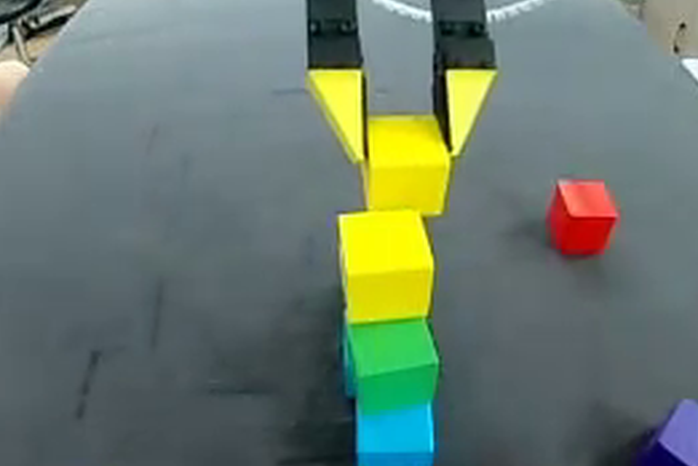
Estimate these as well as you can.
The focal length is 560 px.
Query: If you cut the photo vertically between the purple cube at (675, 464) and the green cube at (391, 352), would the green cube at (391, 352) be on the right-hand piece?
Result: no
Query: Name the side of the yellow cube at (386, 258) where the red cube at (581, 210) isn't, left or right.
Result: left
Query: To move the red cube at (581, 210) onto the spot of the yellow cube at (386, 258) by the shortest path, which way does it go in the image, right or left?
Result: left
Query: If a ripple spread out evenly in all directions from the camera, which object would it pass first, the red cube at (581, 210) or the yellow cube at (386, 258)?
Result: the yellow cube
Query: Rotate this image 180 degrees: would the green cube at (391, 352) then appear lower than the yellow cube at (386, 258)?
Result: no
